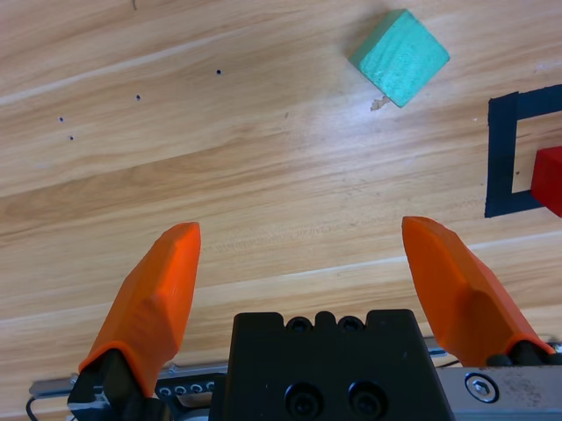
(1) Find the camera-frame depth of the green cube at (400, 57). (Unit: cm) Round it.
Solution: about 20 cm
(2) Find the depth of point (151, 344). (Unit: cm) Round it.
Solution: about 9 cm
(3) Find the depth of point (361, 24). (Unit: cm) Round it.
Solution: about 23 cm
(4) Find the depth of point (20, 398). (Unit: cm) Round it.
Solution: about 47 cm
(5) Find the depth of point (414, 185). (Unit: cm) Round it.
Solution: about 29 cm
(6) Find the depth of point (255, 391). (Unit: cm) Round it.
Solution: about 6 cm
